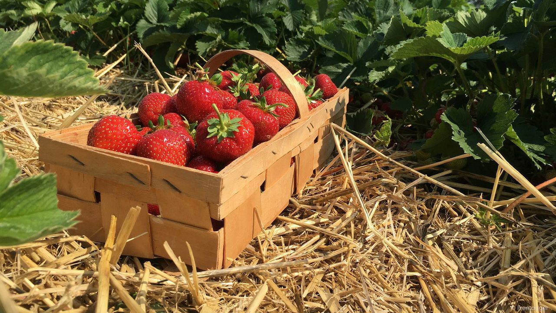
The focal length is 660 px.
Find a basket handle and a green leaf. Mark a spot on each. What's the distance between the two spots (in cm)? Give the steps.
Basket handle: at (272, 67), depth ≈ 60.4 cm
Green leaf: at (442, 48), depth ≈ 61.7 cm
Gap in the image plane ≈ 16.0 cm
Depth gap = 61.7 - 60.4 = 1.3 cm
Total distance = sqrt(gap in the image plane^2 + depth gap^2) = sqrt(16.0^2 + 1.3^2) = 16.1 cm
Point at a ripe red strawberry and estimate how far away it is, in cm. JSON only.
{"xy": [224, 135], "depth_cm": 51.8}
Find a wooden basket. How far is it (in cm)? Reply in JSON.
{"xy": [188, 188], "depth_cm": 48.7}
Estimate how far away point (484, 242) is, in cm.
57.9
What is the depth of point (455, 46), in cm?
61.6
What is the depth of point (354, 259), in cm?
54.6
